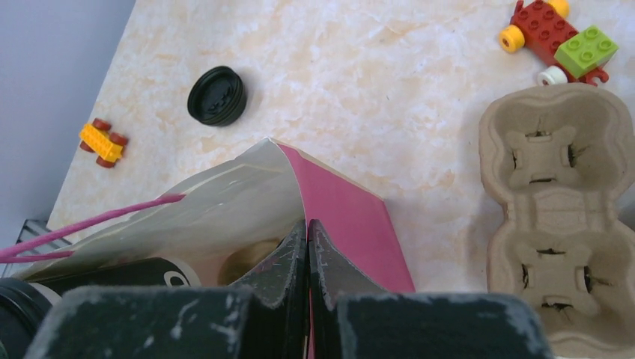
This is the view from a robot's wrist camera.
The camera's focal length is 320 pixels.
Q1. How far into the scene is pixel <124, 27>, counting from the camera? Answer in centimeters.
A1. 71.1 cm

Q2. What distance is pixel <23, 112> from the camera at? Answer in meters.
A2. 0.598 m

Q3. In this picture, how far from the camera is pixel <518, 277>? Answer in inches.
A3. 10.6 in

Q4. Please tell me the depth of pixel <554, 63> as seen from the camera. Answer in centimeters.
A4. 32.5 cm

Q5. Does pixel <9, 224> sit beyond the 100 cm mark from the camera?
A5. Nope

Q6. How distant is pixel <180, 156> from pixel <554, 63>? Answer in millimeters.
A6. 511 mm

